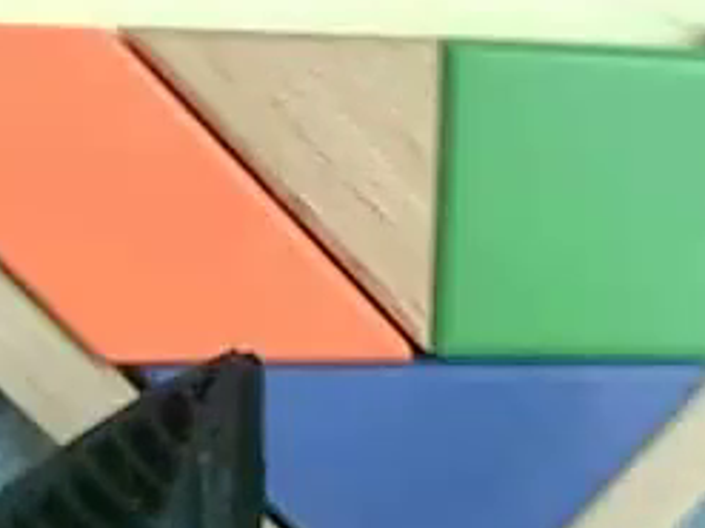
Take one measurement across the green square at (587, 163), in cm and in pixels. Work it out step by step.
Actual size ≈ 3.7 cm
Endpoints: (582, 355), (590, 50)
Size in the image = √((590 - 582)² + (355 - 50)²) = 305 px
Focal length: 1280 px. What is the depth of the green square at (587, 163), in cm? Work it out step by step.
Distance from the camera = focal length · actual size / size in the image = 1280 · 3.7 / 305 = 15.5 cm
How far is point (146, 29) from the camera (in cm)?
14.6
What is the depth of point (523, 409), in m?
0.157
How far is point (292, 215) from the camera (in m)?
0.151
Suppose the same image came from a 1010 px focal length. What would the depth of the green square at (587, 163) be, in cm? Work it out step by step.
Distance from the camera = focal length · actual size / size in the image = 1010 · 3.7 / 305 = 12.3 cm
